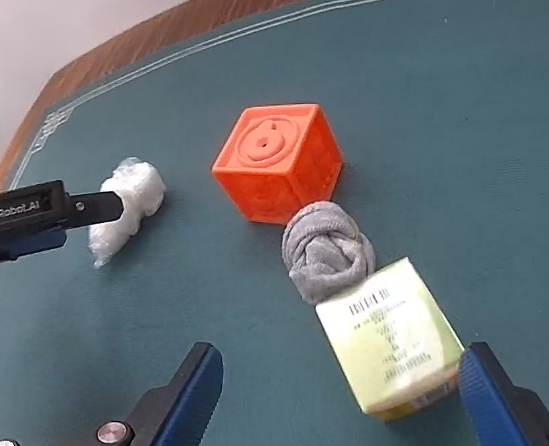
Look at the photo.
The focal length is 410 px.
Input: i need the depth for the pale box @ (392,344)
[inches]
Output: 5.8 inches
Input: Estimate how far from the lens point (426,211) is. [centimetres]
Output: 22.5 centimetres
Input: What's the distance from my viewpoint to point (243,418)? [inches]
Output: 7.9 inches
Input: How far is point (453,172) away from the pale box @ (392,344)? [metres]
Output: 0.132 metres
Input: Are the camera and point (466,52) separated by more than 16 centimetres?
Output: Yes
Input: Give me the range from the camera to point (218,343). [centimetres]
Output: 23.3 centimetres
